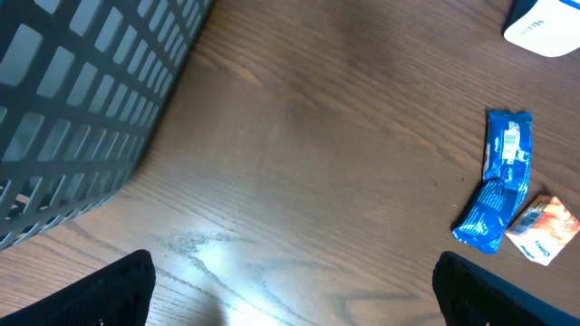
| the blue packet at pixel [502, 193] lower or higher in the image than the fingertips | higher |
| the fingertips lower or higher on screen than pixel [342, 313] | higher |
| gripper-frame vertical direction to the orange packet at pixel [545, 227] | down |
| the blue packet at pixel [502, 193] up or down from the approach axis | down |
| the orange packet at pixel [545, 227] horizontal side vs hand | right |
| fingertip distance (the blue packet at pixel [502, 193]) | 38.1 cm |
